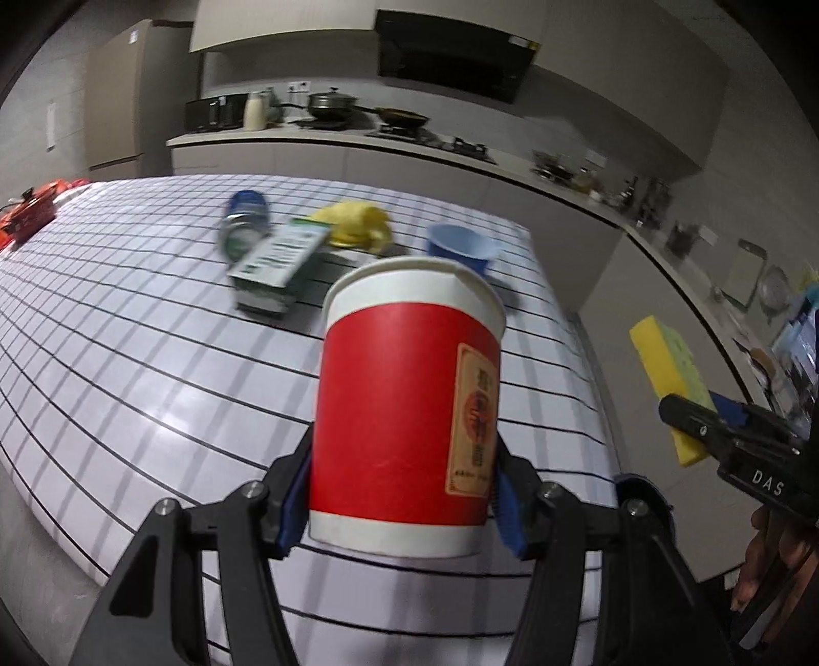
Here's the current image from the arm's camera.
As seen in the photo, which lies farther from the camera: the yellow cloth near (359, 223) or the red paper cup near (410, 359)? The yellow cloth.
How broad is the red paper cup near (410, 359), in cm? 5.3 cm.
